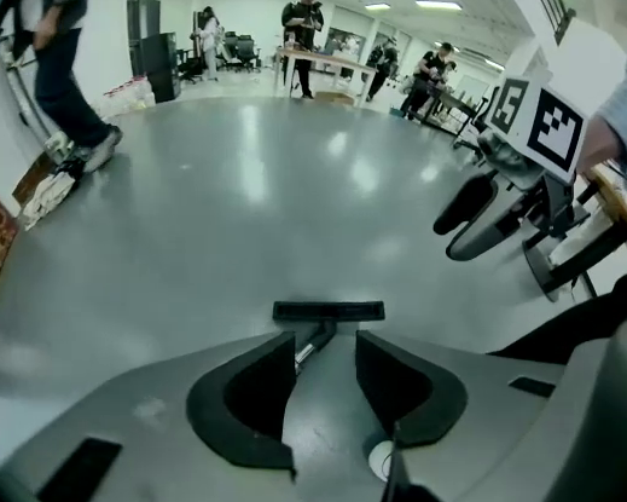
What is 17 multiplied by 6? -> 17 multiplied by 6 is 102.
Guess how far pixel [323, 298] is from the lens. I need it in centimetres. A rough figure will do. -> 47 cm
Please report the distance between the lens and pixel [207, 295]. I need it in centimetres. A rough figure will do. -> 43 cm
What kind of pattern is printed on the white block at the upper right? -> It has black-and-white square markers that look like fiducial tags.
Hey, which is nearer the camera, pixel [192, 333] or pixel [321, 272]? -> pixel [192, 333]
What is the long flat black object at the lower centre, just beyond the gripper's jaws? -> A black floor-cleaning head on a tube
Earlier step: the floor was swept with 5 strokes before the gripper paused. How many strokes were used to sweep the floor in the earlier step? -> The floor was swept with 5 strokes.
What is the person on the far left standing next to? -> The person is standing next to a crumpled pile of light-coloured cloth on the floor.
